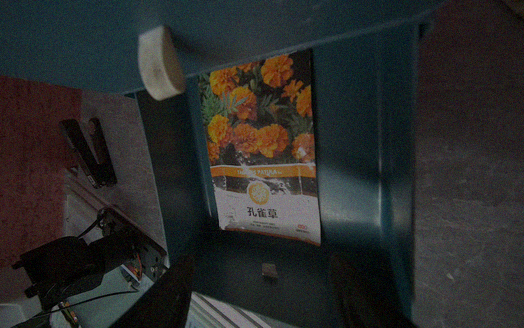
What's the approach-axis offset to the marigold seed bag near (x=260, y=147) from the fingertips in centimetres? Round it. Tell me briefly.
10 cm more.

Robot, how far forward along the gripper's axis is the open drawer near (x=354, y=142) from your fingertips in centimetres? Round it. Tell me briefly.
Estimated 7 cm.

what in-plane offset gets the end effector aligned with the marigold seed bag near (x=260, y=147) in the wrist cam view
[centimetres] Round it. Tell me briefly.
0 cm to the right and 2 cm up, roughly.

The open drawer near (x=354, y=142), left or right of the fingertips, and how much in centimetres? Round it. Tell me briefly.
Probably 7 cm to the right.

